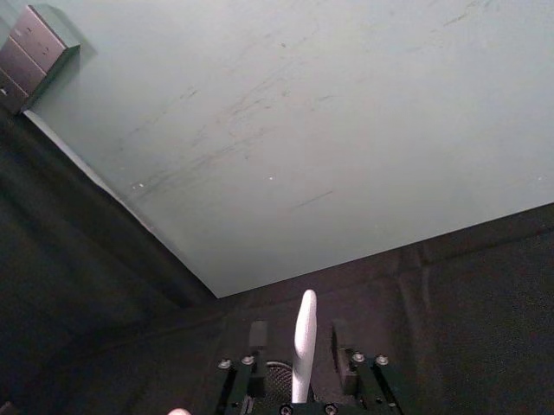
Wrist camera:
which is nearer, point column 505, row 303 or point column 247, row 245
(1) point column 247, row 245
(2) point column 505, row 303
(2) point column 505, row 303
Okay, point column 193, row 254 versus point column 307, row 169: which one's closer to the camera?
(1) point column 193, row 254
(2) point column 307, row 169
(2) point column 307, row 169
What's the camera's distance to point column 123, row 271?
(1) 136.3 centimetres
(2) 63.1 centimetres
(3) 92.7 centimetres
(3) 92.7 centimetres
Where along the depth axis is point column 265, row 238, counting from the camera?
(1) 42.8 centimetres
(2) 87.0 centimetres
(2) 87.0 centimetres
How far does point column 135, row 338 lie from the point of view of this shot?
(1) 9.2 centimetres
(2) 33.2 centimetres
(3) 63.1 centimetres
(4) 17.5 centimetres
(3) 63.1 centimetres
